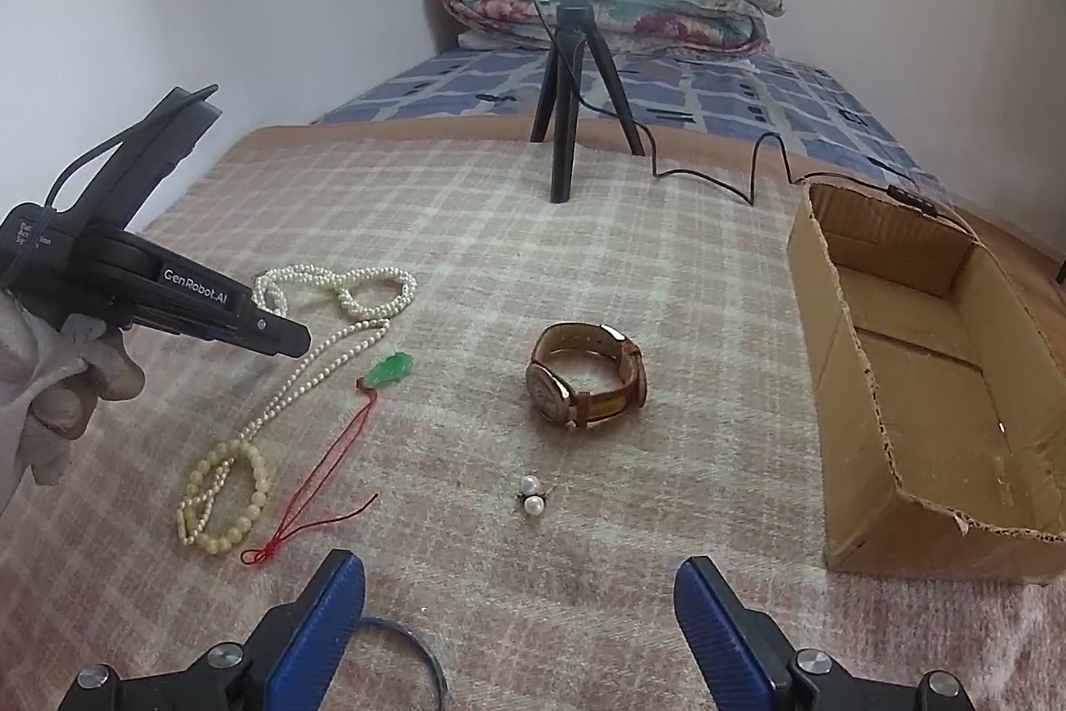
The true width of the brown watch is two inches.
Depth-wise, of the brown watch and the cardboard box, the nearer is the brown watch.
